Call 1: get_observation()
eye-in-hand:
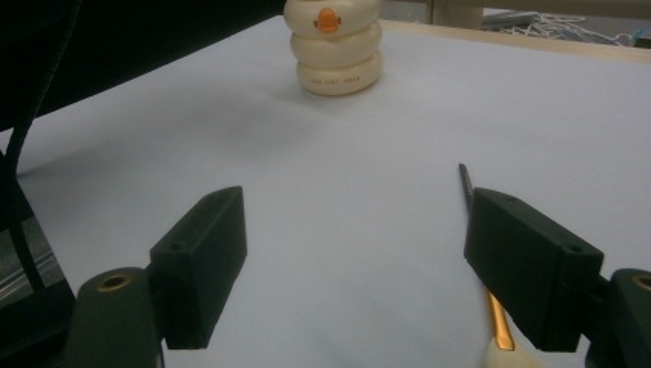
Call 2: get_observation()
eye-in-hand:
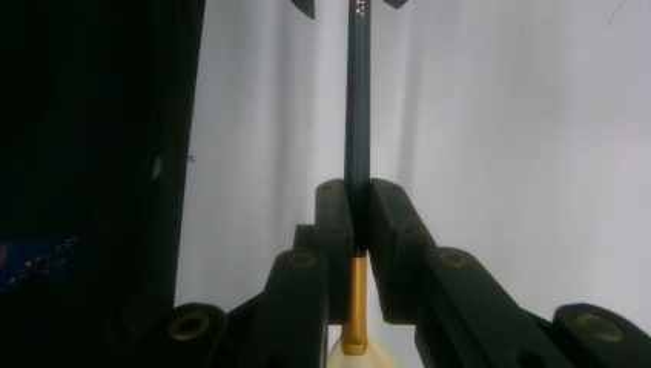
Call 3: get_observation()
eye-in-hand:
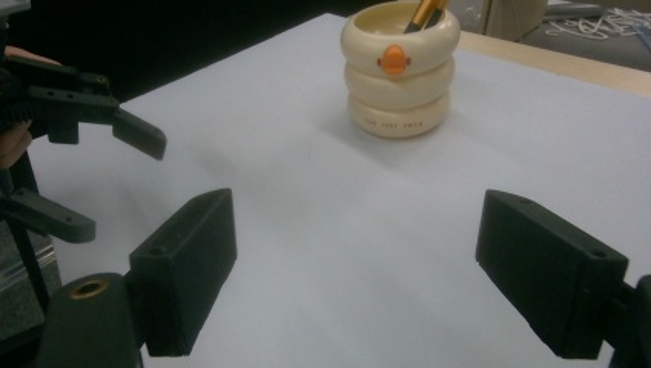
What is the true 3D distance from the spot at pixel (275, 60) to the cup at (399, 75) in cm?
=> 26.6 cm or so.
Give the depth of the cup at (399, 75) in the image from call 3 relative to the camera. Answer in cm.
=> About 27.3 cm from the camera.
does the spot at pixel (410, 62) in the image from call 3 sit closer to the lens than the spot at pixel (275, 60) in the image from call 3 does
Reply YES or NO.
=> YES
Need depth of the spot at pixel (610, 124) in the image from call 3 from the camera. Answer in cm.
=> 29.9 cm, roughly.
